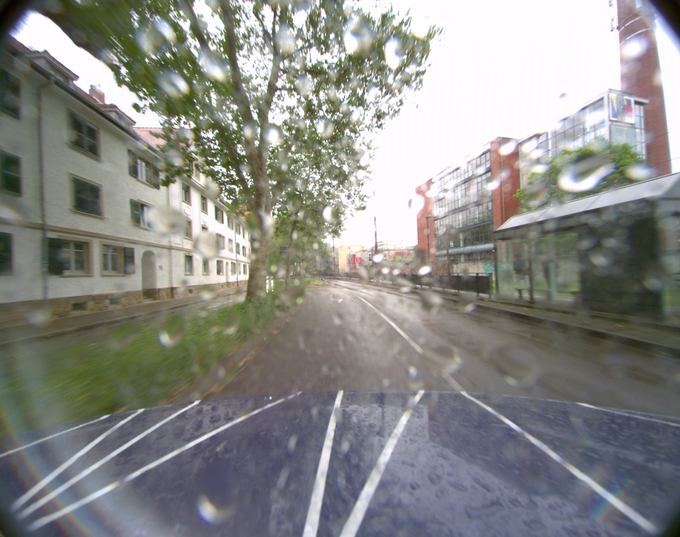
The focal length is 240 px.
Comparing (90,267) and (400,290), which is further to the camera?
(400,290)

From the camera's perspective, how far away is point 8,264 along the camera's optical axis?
8553 mm

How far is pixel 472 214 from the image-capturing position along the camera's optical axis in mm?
34877

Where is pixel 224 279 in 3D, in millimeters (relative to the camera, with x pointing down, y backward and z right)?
(1017, -27844, -13588)

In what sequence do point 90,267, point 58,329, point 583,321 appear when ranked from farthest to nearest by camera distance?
point 90,267
point 58,329
point 583,321

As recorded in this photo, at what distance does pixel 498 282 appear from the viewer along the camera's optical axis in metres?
8.87

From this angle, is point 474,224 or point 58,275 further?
point 474,224

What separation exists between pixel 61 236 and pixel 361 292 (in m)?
16.3

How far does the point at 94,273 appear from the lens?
38.3ft

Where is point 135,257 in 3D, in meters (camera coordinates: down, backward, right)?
(-0.84, -14.24, -12.27)

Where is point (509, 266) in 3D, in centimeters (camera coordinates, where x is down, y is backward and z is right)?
(-17, -887, 623)

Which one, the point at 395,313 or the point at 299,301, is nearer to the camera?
the point at 395,313

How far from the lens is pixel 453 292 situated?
12540mm

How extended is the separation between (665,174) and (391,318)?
127ft

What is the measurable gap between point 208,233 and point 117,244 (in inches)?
417

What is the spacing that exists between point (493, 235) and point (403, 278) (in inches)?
402

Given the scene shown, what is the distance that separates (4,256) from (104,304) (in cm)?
424

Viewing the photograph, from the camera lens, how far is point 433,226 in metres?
43.6

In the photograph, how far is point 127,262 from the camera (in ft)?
44.2

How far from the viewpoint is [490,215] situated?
1368 inches

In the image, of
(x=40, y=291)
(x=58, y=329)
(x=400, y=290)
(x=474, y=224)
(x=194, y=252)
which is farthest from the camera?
(x=474, y=224)

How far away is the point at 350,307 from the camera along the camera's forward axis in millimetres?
10709

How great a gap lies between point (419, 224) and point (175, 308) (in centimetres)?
4407
